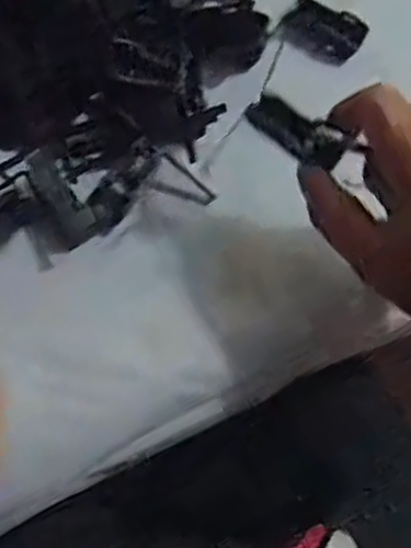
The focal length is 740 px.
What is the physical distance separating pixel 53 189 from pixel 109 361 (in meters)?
0.094

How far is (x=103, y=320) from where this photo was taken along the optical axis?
1.195ft

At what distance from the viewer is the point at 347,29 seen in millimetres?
448

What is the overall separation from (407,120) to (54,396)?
19.6 centimetres

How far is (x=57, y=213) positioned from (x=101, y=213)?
0.022 m

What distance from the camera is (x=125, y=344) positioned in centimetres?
36.1

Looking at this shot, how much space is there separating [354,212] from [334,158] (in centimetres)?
2.7

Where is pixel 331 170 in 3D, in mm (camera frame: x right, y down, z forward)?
(55, -45, 340)

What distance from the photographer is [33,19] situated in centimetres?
42.0

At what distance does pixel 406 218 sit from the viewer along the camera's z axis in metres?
0.314

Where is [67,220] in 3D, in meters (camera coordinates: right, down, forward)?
(-0.071, -0.027, 0.379)

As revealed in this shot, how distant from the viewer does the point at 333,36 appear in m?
0.451

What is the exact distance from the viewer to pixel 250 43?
17.05 inches

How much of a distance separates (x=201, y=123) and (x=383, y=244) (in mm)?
133

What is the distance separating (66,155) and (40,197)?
0.031 metres

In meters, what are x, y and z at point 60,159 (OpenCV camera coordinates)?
(-0.077, -0.060, 0.393)

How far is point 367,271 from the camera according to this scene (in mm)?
330

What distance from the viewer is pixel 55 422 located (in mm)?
344
